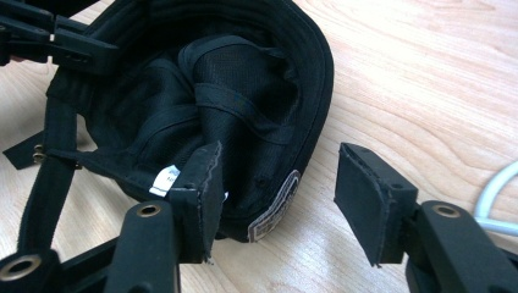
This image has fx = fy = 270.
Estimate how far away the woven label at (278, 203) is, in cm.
13.0
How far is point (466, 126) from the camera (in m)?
0.161
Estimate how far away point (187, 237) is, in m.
0.072
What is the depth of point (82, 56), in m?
0.178
